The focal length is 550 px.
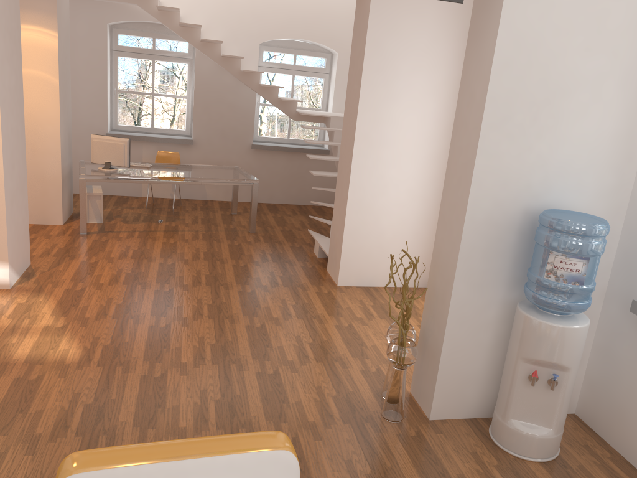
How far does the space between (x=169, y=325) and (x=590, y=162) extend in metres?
3.39

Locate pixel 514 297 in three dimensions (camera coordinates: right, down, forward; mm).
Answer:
(1258, 377, 3535)

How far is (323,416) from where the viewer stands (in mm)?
3593

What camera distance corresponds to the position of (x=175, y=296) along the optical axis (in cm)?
524

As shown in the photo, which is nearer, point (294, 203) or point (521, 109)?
point (521, 109)

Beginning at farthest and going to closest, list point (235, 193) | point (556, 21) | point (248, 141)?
point (248, 141) → point (235, 193) → point (556, 21)

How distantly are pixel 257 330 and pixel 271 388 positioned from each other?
0.91 m

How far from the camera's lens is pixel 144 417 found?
11.1ft

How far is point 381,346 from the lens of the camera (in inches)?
183

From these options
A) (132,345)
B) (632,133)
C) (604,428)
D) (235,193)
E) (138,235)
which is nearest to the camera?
(632,133)

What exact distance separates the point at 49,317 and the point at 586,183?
13.6 ft

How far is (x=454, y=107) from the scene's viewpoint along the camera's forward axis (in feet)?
18.6

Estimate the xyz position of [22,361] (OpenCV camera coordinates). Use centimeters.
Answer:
(-207, 86, 387)

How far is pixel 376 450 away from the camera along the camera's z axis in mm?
3301

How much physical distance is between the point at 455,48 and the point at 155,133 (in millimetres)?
5505

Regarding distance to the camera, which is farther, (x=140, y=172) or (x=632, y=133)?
(x=140, y=172)

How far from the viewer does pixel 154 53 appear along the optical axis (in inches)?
347

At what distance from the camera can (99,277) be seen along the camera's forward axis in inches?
217

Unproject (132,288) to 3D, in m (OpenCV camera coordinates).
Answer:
(-1.79, 0.48, 5.33)

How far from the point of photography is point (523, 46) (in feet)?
10.1

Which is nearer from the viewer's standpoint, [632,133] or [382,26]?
[632,133]

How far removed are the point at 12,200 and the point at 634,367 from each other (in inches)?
202

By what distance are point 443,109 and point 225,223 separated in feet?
12.2
